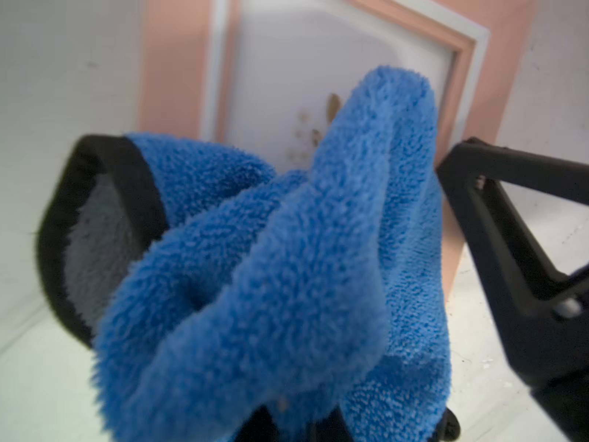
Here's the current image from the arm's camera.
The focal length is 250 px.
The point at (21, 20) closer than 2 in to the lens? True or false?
False
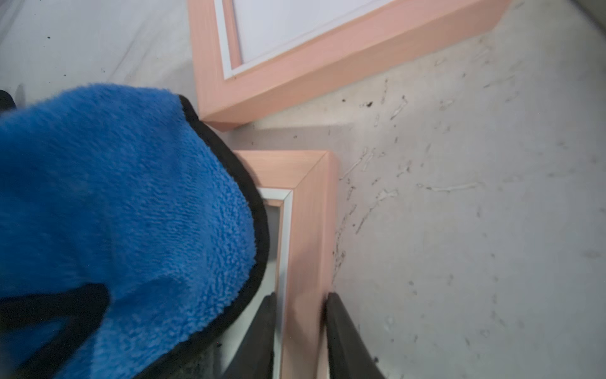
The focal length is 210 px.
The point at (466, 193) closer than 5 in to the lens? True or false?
True
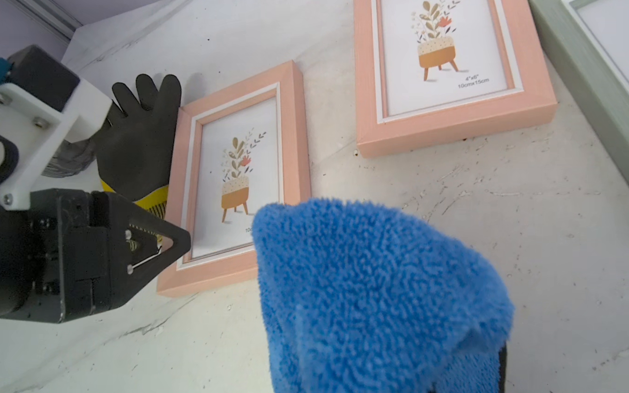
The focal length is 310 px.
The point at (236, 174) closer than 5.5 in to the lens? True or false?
False
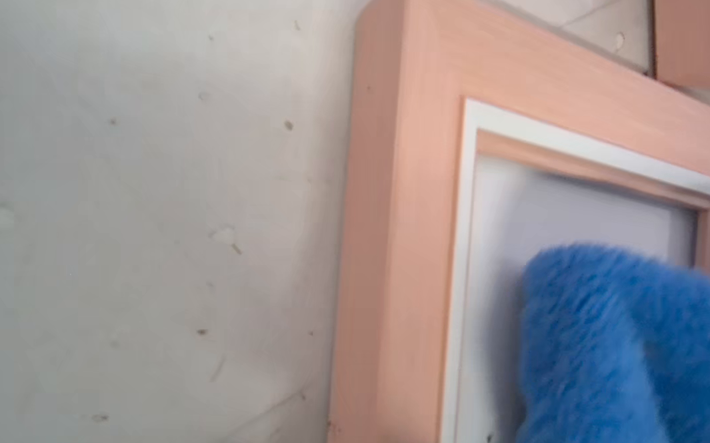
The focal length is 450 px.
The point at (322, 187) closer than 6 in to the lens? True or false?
True
